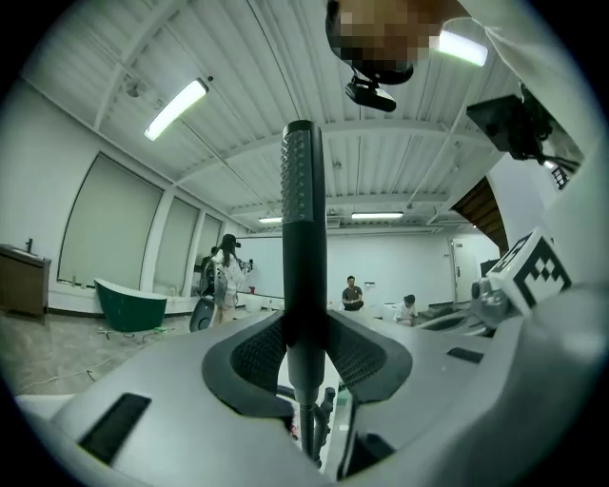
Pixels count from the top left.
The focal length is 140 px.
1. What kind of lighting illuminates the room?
Bright white ceiling lights
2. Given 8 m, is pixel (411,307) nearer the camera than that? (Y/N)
Y.
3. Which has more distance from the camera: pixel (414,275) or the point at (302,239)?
I'd go with pixel (414,275).
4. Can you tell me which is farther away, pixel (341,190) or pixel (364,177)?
It would be pixel (341,190).
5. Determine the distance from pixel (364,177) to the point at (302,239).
Close to 5.13 m.
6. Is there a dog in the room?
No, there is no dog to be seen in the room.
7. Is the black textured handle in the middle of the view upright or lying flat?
The black textured handle is upright.
